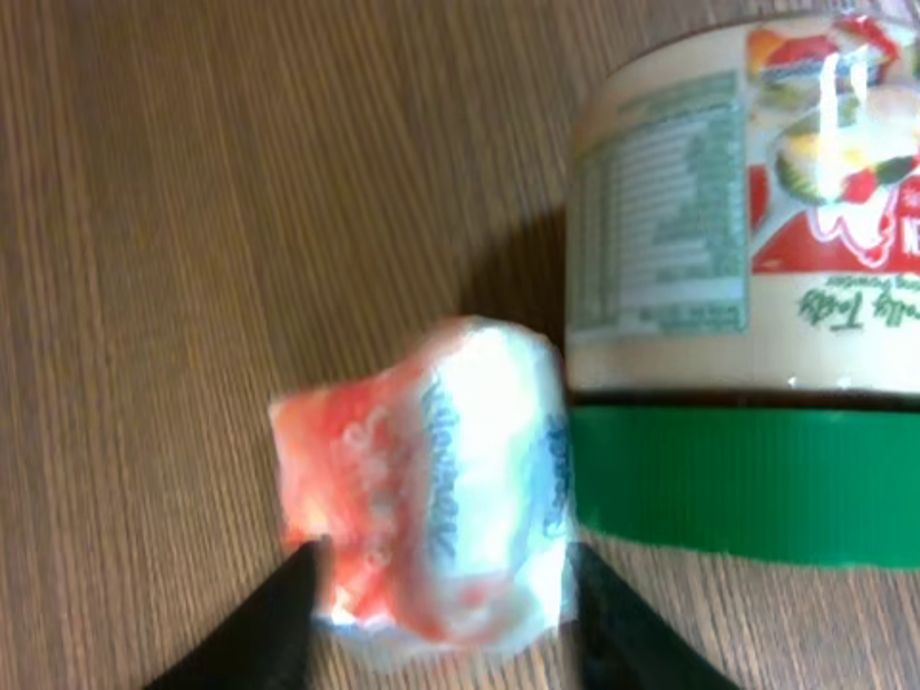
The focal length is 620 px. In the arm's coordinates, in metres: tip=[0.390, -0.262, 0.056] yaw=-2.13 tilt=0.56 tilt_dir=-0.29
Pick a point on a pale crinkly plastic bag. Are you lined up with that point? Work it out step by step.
Pale crinkly plastic bag: pixel (437, 437)
Where the gripper would land: (454, 557)
Error right in the image: about -0.003 m
Error up in the image: about 0.020 m
Image right, in the arm's axes = (cos(yaw), sin(yaw)) = (cos(-2.13), sin(-2.13)) = (-0.531, -0.848)
Image up, in the arm's axes = (-sin(yaw), cos(yaw)) = (0.848, -0.531)
Move = error right * image right + error up * image up = -0.003 * (-0.531, -0.848) + 0.020 * (0.848, -0.531) = (0.019, -0.008) m
New position = tip + move = (0.390, -0.262) + (0.019, -0.008) = (0.409, -0.270) m
Distance to move = sqrt(0.019^2 + (-0.008)^2) = 0.021 m
Lined up (within 0.02 m)? 0.021 >= 0.02, so no
